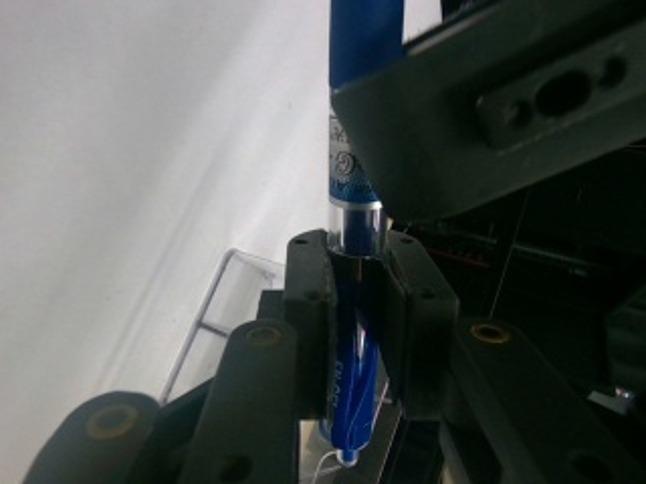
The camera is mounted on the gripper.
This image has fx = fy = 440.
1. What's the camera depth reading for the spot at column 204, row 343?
about 226 millimetres
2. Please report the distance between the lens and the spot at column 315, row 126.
about 274 millimetres
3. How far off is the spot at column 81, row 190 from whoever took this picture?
about 146 millimetres
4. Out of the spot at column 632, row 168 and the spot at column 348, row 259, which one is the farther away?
the spot at column 632, row 168
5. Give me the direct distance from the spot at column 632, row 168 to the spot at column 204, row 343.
about 1872 millimetres
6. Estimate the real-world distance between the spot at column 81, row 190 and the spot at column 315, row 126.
about 159 millimetres
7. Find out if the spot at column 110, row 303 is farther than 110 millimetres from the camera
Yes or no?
yes
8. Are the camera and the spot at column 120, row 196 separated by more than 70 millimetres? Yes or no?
yes
